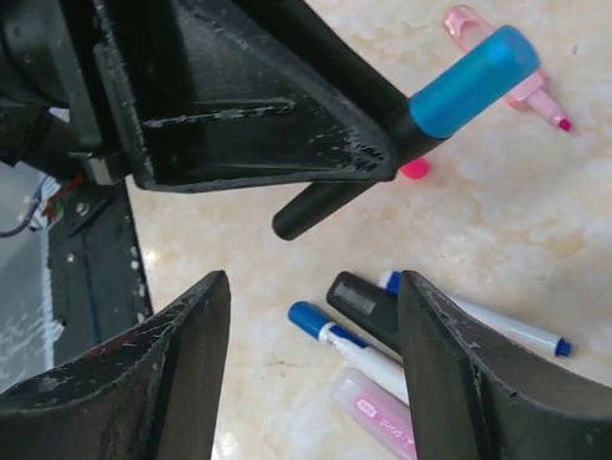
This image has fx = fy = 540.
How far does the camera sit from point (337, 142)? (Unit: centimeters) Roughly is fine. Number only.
16
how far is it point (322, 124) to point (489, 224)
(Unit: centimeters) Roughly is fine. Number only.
18
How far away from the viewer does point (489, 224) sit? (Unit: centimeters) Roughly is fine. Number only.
30
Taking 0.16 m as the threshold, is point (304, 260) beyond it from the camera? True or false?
True.
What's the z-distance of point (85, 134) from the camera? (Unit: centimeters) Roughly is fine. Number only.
18
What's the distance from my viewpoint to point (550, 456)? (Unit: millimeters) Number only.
51
